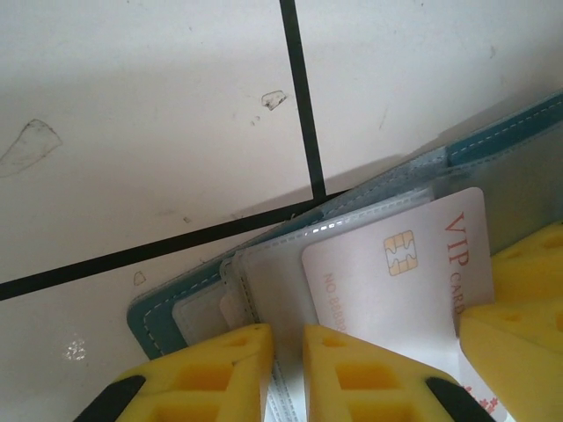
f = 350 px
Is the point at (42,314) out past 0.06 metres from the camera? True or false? true
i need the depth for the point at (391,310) 0.096 metres
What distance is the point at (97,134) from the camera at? 0.078 metres
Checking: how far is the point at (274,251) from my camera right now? 0.086 metres
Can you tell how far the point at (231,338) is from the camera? 0.080 metres
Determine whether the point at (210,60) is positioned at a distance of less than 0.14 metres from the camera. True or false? true
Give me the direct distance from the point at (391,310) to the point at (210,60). 0.080 metres
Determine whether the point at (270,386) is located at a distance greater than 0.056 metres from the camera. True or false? true
